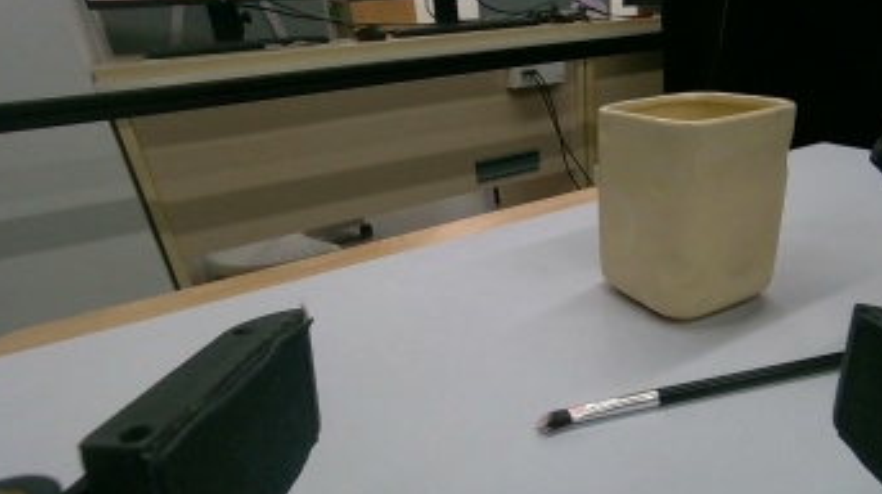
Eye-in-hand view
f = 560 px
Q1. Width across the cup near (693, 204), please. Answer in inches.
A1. 3.8 in

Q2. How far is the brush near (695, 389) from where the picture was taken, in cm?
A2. 25.0 cm

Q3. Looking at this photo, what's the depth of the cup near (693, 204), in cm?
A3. 27.2 cm

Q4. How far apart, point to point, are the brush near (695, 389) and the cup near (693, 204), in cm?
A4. 8.9 cm

